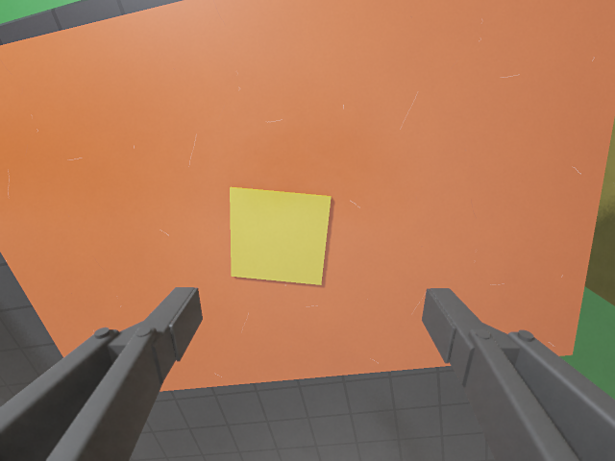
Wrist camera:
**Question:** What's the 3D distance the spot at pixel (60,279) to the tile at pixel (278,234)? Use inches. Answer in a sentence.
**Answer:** From the spot at pixel (60,279) to the tile at pixel (278,234) it is 8.2in.

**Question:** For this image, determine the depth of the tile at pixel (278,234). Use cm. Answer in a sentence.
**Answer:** The tile at pixel (278,234) lies at roughly 23.9cm from the camera.

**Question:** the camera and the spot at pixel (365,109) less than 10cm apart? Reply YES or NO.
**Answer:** NO

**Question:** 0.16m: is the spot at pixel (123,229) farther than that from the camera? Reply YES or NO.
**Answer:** YES

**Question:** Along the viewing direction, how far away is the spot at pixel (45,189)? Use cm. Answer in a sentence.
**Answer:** The range from the camera to the spot at pixel (45,189) is 23.9cm.

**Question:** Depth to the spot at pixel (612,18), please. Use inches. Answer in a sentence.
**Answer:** The z-distance from the camera to the spot at pixel (612,18) is 7.1in.

